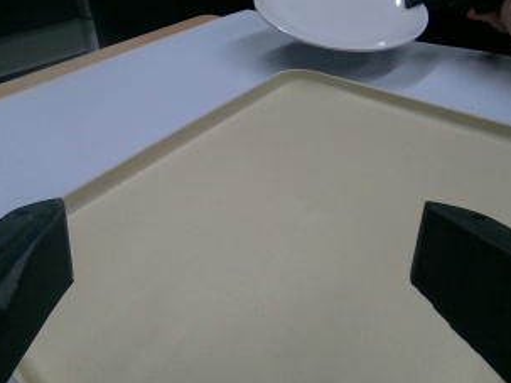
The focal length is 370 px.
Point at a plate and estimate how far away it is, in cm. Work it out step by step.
Location: (346, 22)
Edge pixels: (268, 22), (425, 22)
Apparent span = 425 − 268 = 157 px
Physical span ≈ 17.7 cm
Distance from the camera = focal length × physical span / apparent span = 370 × 17.7 / 157 = 41.7 cm
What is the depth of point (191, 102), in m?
0.40
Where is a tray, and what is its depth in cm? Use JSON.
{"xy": [242, 296], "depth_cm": 20.7}
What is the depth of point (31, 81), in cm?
49.5
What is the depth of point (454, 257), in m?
0.08
